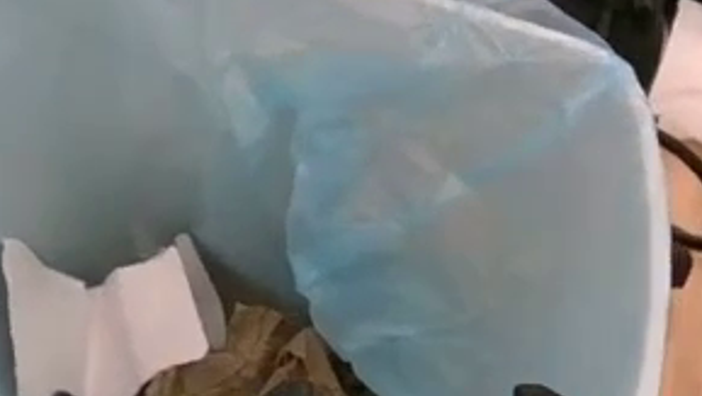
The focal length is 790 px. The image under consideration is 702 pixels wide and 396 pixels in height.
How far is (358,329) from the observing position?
30.0 centimetres

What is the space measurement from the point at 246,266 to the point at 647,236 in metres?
0.175

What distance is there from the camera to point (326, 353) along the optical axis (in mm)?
331

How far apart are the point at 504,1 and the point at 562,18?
19mm

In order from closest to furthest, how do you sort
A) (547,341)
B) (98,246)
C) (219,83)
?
(547,341), (219,83), (98,246)

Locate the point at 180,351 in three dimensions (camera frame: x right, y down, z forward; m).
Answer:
(-0.069, 0.062, 0.313)

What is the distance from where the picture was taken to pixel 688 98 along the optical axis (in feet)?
2.117

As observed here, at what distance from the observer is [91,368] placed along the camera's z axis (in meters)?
0.312

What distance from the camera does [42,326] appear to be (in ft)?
1.001

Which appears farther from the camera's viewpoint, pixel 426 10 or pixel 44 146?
pixel 44 146

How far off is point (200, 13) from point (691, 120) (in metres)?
0.490

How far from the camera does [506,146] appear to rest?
0.857 feet

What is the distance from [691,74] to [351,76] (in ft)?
1.598

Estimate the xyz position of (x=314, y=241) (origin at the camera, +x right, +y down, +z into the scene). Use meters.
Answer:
(-0.014, 0.018, 0.307)

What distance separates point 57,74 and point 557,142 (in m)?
0.171

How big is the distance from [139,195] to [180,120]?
0.156 ft

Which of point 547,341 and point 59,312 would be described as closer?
point 547,341

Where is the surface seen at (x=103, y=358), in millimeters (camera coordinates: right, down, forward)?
(-101, 65, 315)

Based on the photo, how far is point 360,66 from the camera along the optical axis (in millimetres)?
267

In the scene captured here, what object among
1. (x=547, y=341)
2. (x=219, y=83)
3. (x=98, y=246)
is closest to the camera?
(x=547, y=341)

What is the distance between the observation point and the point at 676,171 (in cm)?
62.4

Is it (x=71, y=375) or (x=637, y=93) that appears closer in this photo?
(x=637, y=93)

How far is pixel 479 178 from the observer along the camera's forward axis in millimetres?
271
